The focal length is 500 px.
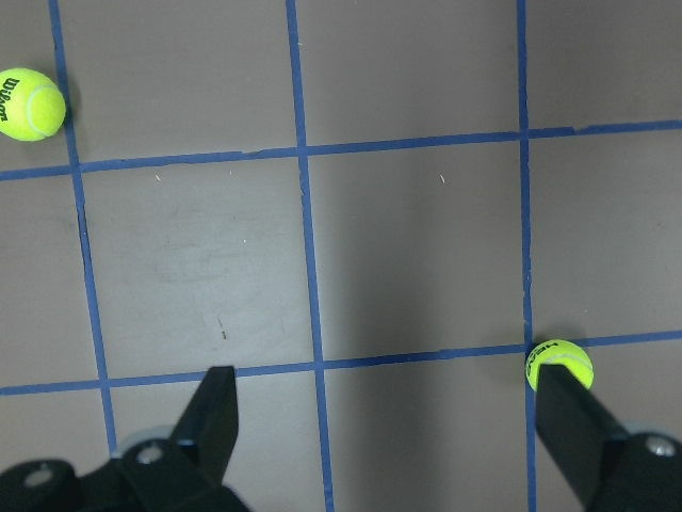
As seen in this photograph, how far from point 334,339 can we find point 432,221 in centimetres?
17.0

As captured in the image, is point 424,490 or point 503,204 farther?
point 424,490

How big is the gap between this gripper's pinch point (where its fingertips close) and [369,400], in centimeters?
42.5

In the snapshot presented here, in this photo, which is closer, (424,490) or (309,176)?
(309,176)

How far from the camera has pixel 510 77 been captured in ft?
1.734

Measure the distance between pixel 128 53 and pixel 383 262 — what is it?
342 mm

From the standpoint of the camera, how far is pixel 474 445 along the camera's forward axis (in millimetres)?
576

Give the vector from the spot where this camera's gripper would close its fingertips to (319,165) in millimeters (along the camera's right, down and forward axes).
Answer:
(-44, -133, 372)

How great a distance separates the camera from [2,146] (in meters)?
0.515

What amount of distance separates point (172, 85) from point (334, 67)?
169 millimetres

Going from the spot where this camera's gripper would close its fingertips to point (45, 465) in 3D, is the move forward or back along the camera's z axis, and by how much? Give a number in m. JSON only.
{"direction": "back", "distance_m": 0.064}

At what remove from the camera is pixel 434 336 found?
0.559 m

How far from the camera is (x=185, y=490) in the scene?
8.4 cm

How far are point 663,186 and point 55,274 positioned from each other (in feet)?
2.197

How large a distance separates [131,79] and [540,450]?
61.1 cm

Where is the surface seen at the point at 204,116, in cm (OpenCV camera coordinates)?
(-15.2, -14.3, 52.0)

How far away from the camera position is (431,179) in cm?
53.8

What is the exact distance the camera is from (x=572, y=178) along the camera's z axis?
0.544 meters

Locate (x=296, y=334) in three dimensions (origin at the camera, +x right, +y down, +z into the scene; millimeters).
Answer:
(-59, 89, 552)

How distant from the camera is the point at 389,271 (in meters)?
0.548

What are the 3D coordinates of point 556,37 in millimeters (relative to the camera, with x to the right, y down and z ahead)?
(219, -229, 526)

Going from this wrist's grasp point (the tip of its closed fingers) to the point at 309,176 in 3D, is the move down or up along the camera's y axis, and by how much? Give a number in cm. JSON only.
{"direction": "up", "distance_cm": 12.2}

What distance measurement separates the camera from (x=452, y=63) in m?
0.524

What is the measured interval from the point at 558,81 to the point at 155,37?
425mm

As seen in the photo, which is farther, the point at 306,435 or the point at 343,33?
the point at 306,435
